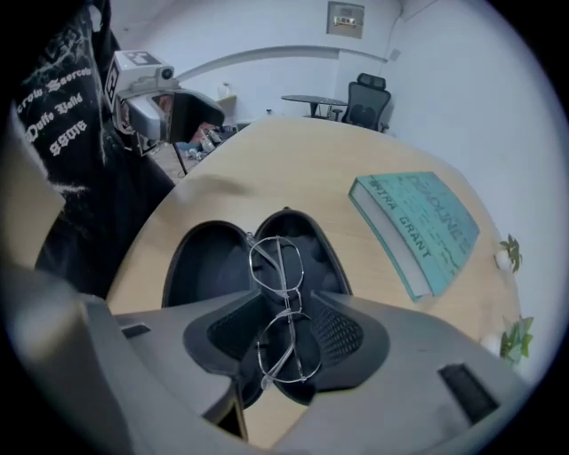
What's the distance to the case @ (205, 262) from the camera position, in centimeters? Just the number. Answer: 12.8
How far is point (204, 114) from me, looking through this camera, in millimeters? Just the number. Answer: 143
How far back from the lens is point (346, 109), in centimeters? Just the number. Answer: 128.4
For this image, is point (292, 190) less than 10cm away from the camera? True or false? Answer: False
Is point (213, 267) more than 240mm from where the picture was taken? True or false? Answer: False
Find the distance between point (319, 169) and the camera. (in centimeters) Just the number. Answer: 23.6
